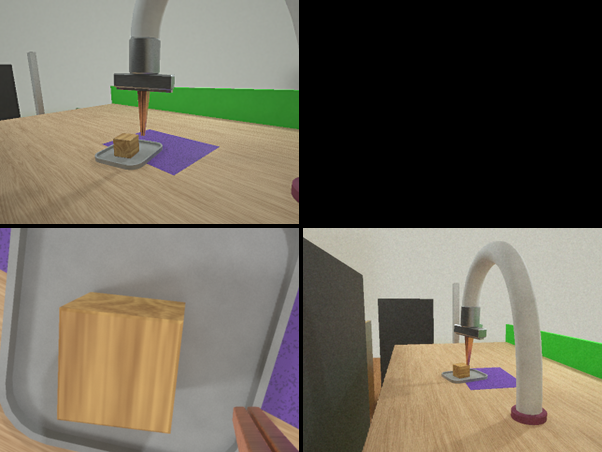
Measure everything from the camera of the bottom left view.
the cube near (119,361) alignment move from the gripper's centerline:
4.9 cm to the left and 1.6 cm up
the cube near (119,361) forward separation from the fingertips along the tool axis:
1.2 cm
